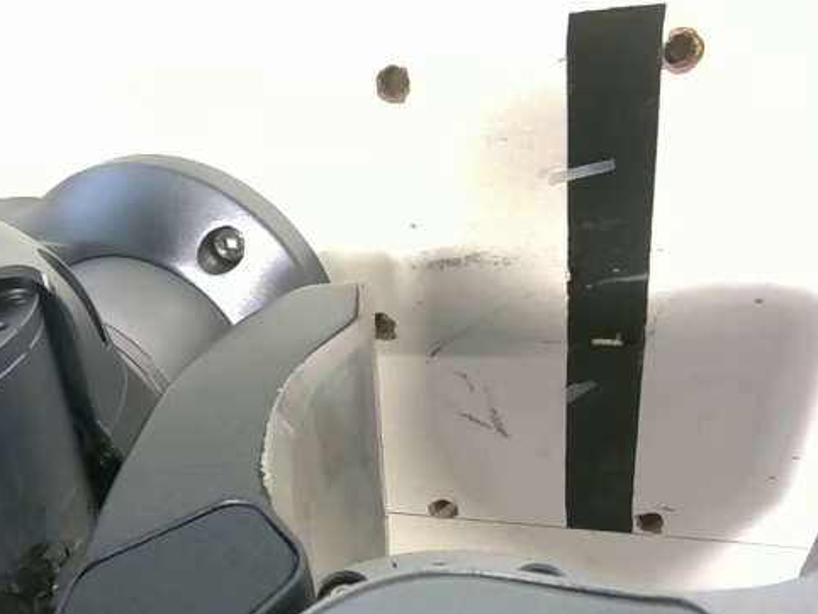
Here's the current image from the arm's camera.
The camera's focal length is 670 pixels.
In the real world, how wide is the straight black tape strip? Tell me briefly. -> 20 millimetres wide.
